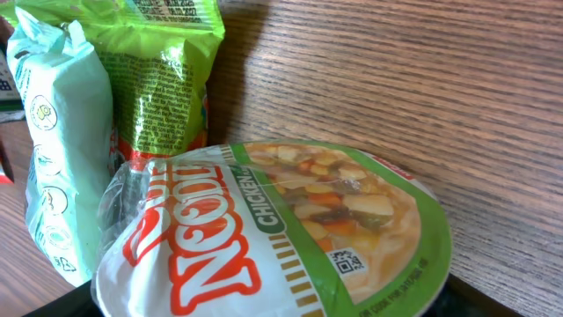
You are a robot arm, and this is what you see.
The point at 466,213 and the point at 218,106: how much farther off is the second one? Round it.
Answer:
3 cm
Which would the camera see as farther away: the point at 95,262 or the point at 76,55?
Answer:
The point at 95,262
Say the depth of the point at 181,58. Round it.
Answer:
11 cm
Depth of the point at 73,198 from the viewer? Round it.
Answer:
12 cm
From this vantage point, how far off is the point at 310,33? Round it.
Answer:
11 cm
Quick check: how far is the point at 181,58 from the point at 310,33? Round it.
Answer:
5 cm
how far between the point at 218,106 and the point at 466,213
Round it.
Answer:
12 cm
